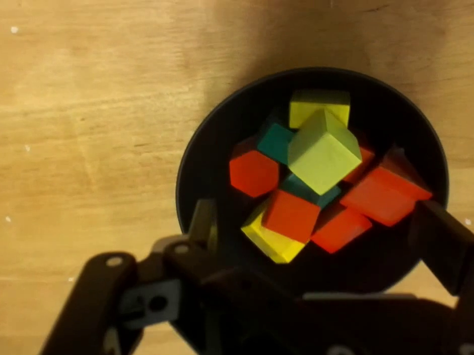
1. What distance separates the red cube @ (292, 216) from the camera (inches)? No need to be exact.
Approx. 10 inches.
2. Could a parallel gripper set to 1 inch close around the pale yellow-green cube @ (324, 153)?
No.
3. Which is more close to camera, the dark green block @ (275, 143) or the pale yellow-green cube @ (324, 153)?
The pale yellow-green cube.
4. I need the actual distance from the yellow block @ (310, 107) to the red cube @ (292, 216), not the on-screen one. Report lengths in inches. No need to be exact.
Approx. 3 inches.
